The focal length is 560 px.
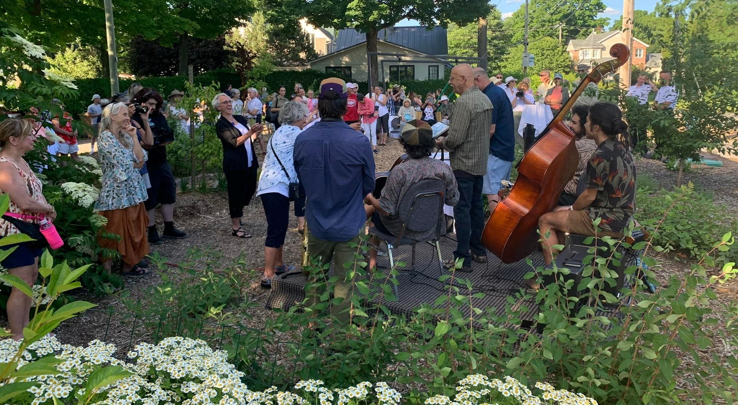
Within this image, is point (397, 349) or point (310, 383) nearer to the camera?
point (310, 383)

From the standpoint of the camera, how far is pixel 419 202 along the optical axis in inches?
169

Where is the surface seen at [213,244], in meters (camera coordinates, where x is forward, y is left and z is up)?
(6.63, 1.85, -0.50)

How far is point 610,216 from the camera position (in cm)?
393

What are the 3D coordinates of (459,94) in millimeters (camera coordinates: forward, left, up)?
(5059, -821, 977)

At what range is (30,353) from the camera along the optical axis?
2.07 m

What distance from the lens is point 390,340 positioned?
2.54 meters

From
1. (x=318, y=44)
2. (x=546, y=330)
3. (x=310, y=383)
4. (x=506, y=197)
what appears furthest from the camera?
(x=318, y=44)

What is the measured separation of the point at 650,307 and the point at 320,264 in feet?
5.73

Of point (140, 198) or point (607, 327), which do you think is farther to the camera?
point (140, 198)

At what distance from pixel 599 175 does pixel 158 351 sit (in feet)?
10.1

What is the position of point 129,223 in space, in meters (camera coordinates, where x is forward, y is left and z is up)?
(5.43, 2.33, -0.20)

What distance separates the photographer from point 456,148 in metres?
4.86

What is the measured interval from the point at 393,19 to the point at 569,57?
43508mm

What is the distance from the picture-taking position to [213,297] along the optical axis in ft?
13.0

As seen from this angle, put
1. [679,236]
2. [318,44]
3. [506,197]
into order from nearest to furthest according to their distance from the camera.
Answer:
[506,197] → [679,236] → [318,44]

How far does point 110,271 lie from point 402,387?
11.5 ft

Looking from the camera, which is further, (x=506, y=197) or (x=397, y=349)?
(x=506, y=197)

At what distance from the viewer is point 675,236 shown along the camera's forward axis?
5496 mm

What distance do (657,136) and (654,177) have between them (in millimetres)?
1185

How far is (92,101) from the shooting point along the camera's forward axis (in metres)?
19.7

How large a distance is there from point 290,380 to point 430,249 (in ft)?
10.2

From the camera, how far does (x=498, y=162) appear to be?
5.64 meters
